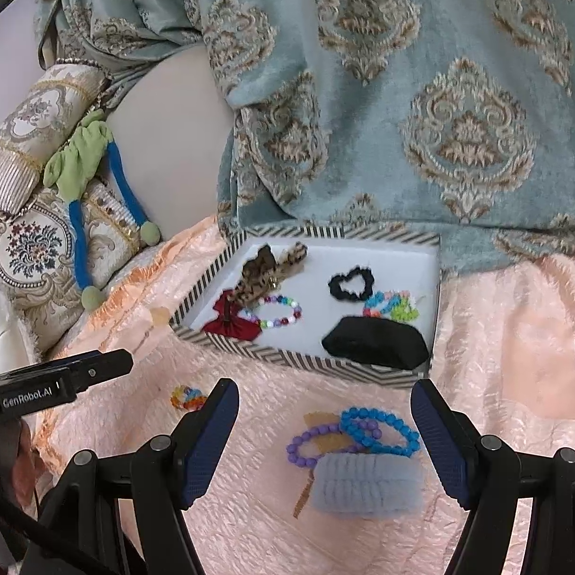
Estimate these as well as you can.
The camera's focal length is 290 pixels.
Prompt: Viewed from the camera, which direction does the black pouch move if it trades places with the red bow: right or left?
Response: left

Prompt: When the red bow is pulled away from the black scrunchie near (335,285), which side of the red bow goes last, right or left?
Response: right

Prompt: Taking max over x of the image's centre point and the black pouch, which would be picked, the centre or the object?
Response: the object

